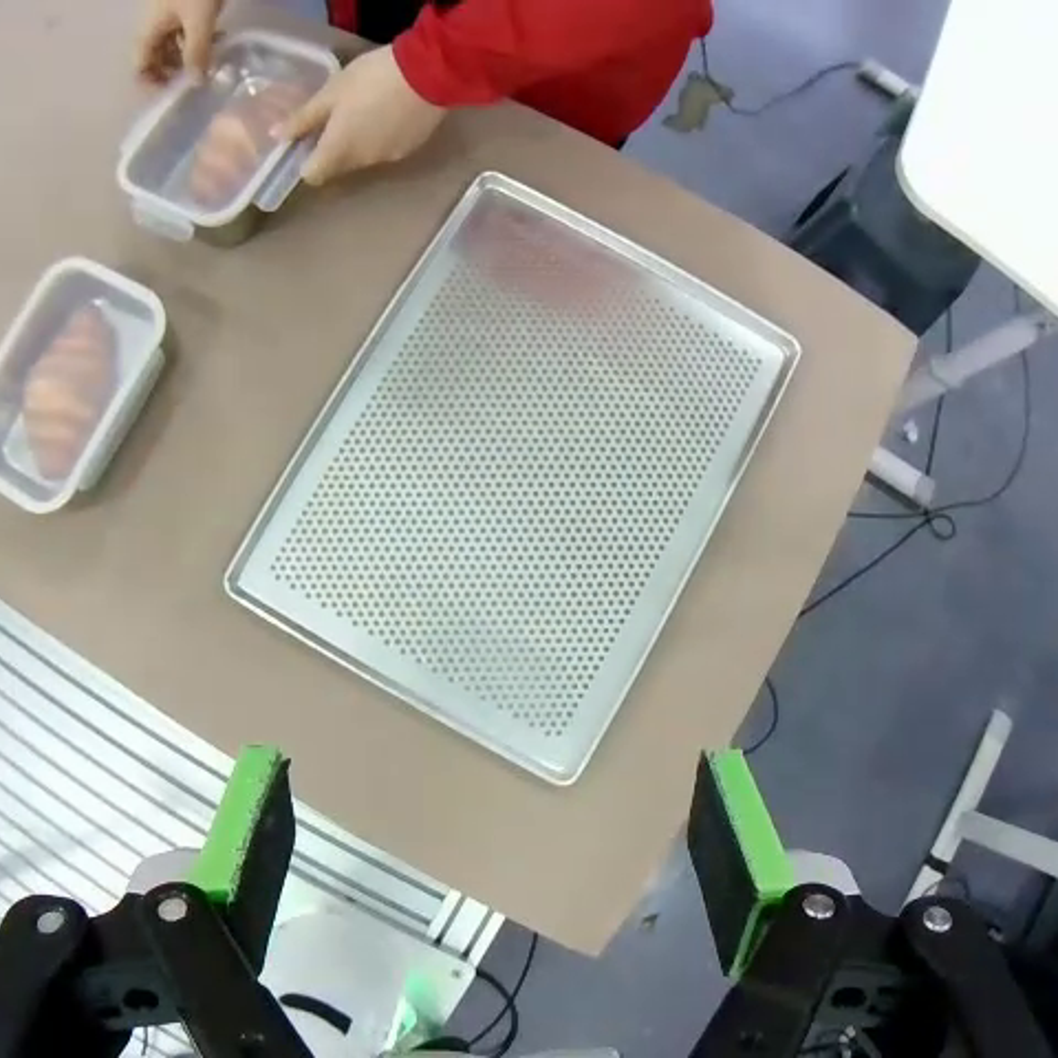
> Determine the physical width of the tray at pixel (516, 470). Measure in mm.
311 mm
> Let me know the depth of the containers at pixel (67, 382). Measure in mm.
574 mm
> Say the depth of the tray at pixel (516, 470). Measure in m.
0.610 m
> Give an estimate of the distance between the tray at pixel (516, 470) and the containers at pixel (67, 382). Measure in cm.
37.1 cm
